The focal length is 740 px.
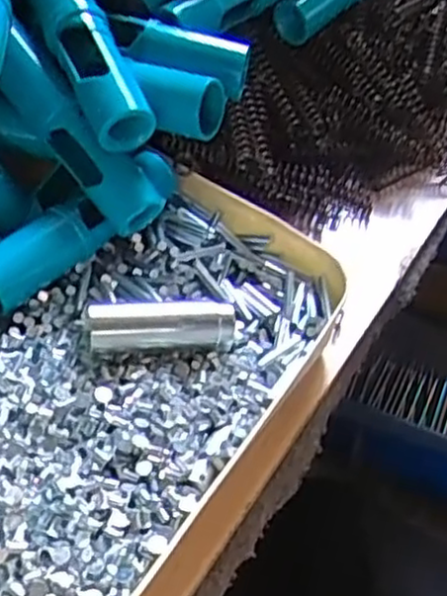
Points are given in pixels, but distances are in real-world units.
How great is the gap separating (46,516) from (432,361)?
56.0 centimetres

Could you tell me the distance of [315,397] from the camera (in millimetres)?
383

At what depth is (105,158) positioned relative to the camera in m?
0.374

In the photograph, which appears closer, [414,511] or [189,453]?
[189,453]

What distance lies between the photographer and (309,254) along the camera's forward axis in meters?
0.398

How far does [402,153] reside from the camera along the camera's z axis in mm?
506

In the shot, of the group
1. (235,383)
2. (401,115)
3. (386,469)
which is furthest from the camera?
(386,469)

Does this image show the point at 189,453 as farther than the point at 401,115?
No

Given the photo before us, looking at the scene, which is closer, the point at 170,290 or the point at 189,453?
the point at 189,453

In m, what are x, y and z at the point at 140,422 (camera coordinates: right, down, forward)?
(-0.036, 0.055, 0.321)

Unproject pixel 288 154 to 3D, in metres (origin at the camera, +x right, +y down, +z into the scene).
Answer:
(0.042, -0.091, 0.484)

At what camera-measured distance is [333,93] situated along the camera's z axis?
49.6cm

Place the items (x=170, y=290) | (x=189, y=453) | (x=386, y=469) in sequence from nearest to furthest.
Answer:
(x=189, y=453)
(x=170, y=290)
(x=386, y=469)

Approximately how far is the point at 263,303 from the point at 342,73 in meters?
0.205

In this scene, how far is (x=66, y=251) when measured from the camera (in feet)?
1.282

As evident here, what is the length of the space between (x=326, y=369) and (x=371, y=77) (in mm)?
217

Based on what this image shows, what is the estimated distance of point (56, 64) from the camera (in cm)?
38.8

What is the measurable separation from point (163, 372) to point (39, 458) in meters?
0.070

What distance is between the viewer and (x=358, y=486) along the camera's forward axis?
26.10 inches

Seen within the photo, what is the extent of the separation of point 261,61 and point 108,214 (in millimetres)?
169

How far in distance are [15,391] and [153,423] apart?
0.207 feet

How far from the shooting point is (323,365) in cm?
39.6

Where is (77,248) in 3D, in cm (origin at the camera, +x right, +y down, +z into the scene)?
(-7.5, -2.5, 39.1)
